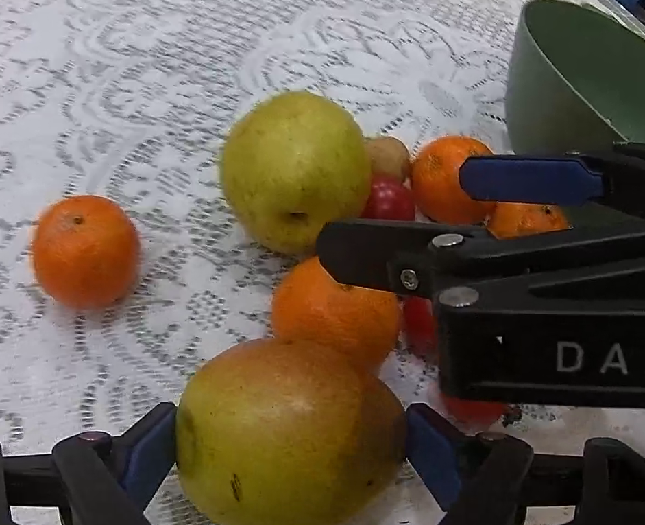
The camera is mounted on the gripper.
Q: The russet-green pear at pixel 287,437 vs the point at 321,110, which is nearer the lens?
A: The russet-green pear at pixel 287,437
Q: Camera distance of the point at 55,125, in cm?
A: 24.3 cm
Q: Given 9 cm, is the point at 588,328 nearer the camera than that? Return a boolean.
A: True
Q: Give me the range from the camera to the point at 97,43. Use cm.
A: 29.2 cm
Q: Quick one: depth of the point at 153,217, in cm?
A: 22.2 cm
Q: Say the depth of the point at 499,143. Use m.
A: 0.306 m
